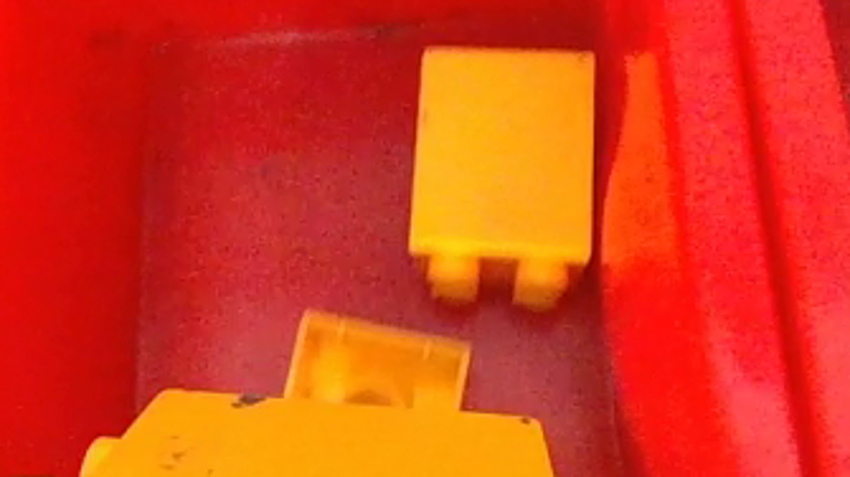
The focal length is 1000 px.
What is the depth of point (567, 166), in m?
0.18
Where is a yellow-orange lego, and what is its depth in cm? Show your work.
Location: (506, 117)
Edges: (499, 276), (507, 51)
Size in pixels = √((507 - 499)² + (276 - 51)²) = 225 px
Actual size ≈ 4.2 cm
Depth = focal length × actual size / size in pixels = 1000 × 4.2 / 225 = 18.7 cm
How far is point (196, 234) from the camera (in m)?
0.22
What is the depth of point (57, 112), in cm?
18.1
